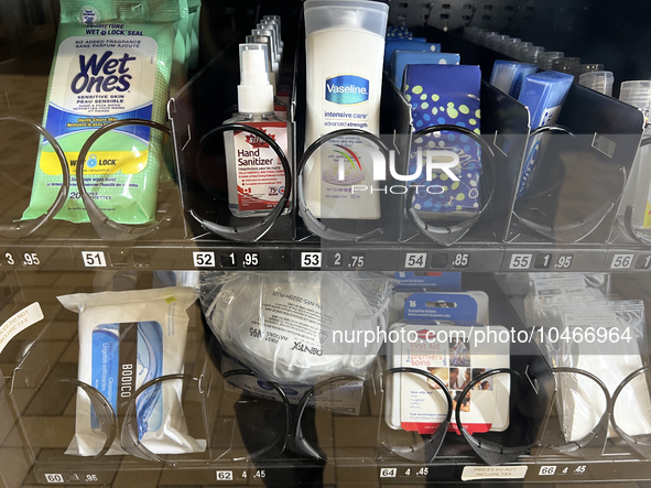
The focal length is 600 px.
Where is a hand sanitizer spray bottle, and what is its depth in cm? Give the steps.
Position in the image: (252, 150)
Edge pixels: (255, 44), (255, 216)
Span in pixels = 216 - 44 = 172 px
True span ≈ 12.4 cm
Distance from the camera = focal length * true span / span in pixels = 600 * 12.4 / 172 = 43.3 cm
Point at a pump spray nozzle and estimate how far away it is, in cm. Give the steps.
Position in the image: (255, 80)
Edge pixels: (252, 43), (256, 112)
Span in pixels = sqrt((256 - 252)^2 + (112 - 43)^2) = 69 px
True span ≈ 4.8 cm
Distance from the camera = focal length * true span / span in pixels = 600 * 4.8 / 69 = 41.7 cm
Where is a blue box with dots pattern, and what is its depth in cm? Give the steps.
Position in the image: (446, 109)
Edge pixels: (442, 65), (451, 217)
Span in pixels = sqrt((451 - 442)^2 + (217 - 65)^2) = 152 px
True span ≈ 11.4 cm
Distance from the camera = focal length * true span / span in pixels = 600 * 11.4 / 152 = 45.0 cm
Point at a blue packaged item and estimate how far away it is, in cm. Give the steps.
Position in the image: (132, 364)
Edge pixels: (130, 291), (137, 441)
Span in pixels = sqrt((137 - 130)^2 + (441 - 291)^2) = 150 px
True span ≈ 13.7 cm
Distance from the camera = focal length * true span / span in pixels = 600 * 13.7 / 150 = 54.8 cm
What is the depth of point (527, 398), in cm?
55.6
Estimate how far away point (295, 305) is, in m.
0.54
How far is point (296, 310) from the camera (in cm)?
54.3
